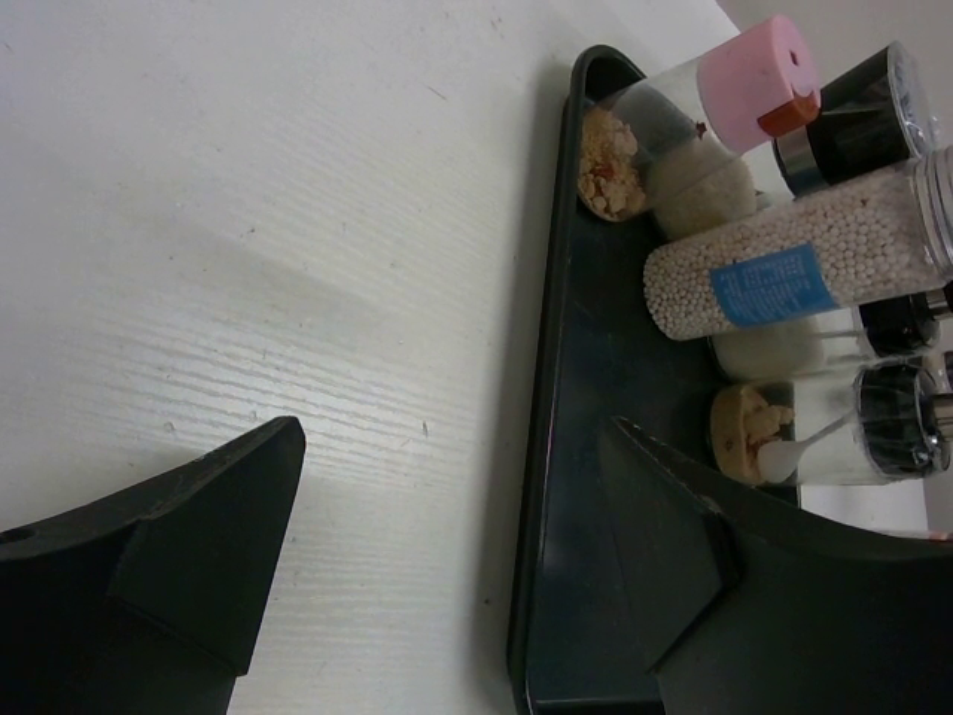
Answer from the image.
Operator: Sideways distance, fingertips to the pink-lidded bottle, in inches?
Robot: Roughly 4 in right.
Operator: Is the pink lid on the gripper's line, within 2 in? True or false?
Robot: False.
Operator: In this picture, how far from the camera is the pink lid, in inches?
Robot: The camera is 9 in from the pink lid.
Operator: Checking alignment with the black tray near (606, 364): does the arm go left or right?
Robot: Right, as far as I can tell.
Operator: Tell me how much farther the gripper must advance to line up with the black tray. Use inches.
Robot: About 4 in along the axis.
